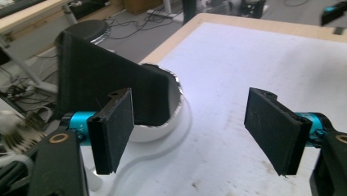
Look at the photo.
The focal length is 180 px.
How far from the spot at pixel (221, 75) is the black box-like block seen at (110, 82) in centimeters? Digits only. 29
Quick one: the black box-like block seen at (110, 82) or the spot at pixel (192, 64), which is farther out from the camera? spot at pixel (192, 64)
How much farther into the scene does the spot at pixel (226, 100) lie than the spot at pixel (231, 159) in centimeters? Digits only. 9
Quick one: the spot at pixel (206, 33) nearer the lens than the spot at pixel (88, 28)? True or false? True
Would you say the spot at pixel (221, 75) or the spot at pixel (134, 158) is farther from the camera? spot at pixel (221, 75)
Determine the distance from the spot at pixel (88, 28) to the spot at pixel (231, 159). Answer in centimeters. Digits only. 107
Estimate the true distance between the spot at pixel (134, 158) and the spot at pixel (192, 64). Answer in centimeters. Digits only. 29
